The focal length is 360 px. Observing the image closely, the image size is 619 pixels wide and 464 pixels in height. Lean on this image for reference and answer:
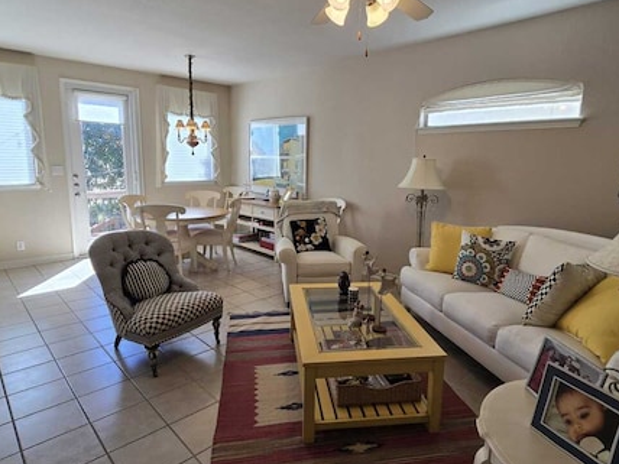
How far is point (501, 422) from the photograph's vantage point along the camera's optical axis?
106 cm

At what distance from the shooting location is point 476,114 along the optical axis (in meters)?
3.22

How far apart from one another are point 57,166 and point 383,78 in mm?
4210

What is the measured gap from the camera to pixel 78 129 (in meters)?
4.84

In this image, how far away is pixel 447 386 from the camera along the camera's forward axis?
2.29 metres

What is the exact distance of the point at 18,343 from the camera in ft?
9.27

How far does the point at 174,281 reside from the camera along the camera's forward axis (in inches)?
112

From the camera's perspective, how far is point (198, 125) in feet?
19.1

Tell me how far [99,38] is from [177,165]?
232 cm

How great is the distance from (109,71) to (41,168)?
5.08 ft

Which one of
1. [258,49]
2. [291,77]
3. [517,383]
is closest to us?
[517,383]

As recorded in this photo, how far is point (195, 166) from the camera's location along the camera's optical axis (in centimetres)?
601

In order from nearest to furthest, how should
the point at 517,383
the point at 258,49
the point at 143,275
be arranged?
the point at 517,383
the point at 143,275
the point at 258,49

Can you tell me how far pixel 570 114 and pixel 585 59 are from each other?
39cm

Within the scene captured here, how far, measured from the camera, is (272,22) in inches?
120

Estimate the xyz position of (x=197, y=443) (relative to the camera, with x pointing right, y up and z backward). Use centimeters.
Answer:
(-55, -105, -188)

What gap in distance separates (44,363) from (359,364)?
86.3 inches

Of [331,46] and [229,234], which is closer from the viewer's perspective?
[331,46]

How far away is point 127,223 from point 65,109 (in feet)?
5.82

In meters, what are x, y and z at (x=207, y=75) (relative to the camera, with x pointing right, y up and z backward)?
(-1.50, 2.33, -5.32)

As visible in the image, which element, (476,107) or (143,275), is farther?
(476,107)

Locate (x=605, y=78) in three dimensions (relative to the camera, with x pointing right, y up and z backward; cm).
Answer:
(211, 109, -243)
